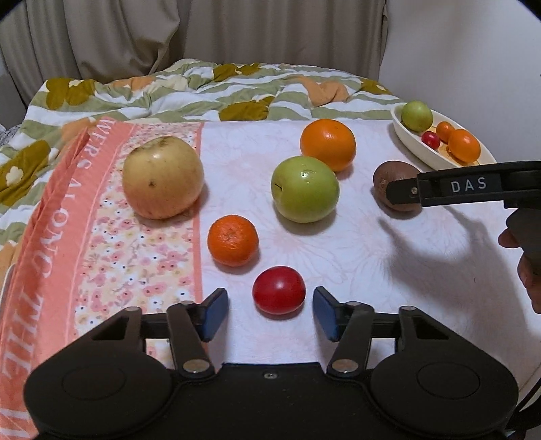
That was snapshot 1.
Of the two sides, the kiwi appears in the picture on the right.
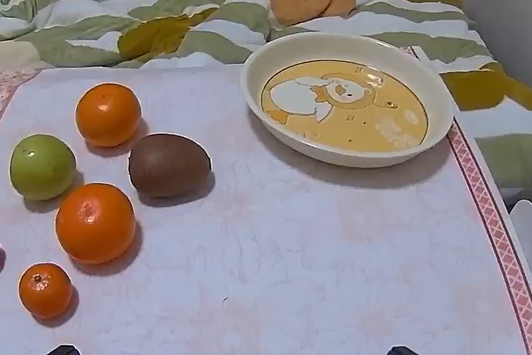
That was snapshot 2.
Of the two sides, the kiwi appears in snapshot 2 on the left.
